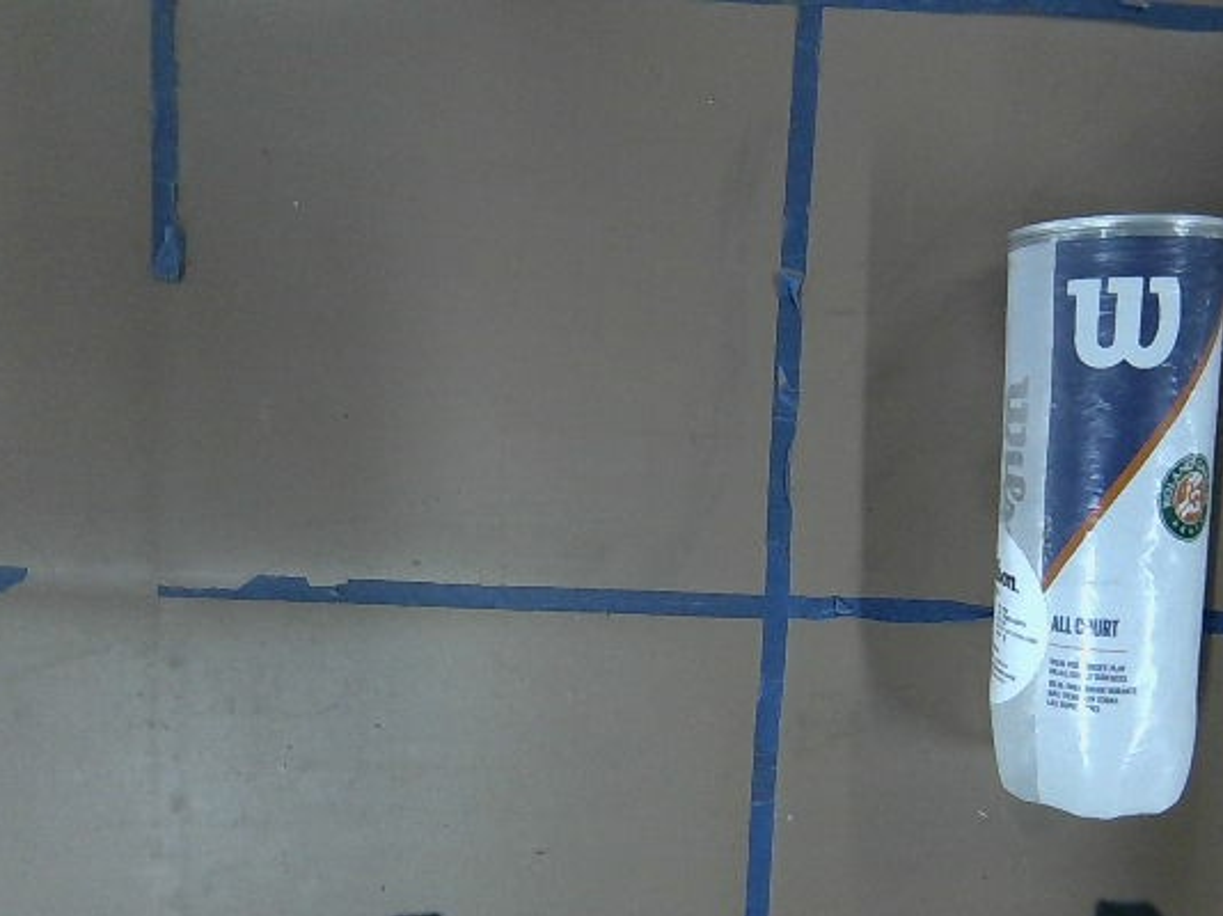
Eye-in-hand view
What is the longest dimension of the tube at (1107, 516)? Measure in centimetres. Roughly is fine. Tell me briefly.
The longest side of the tube at (1107, 516) is approximately 21 centimetres.

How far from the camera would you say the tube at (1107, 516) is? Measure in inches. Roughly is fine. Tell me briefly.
Seen from the camera, the tube at (1107, 516) lies at a depth of 15 inches.

